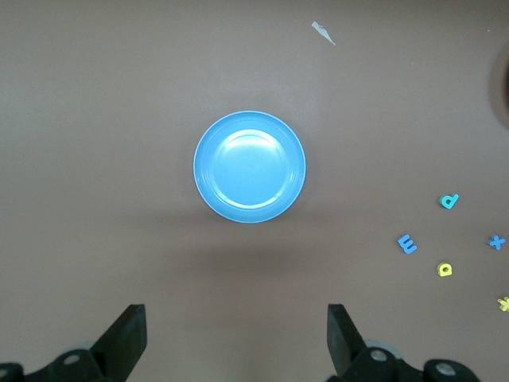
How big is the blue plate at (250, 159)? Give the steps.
Physical size ≈ 19.7 cm
Opposite edges: (249, 111), (249, 222)
Size in pixels = 222 - 111 = 111 px
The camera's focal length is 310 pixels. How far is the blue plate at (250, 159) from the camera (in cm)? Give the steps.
Distance from the camera = focal length * physical size / size in pixels = 310 * 19.7 / 111 = 55.0 cm
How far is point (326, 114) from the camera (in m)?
0.557
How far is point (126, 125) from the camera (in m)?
0.550
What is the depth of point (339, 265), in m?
0.597
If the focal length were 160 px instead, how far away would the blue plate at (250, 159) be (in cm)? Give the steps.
Distance from the camera = focal length * physical size / size in pixels = 160 * 19.7 / 111 = 28.4 cm
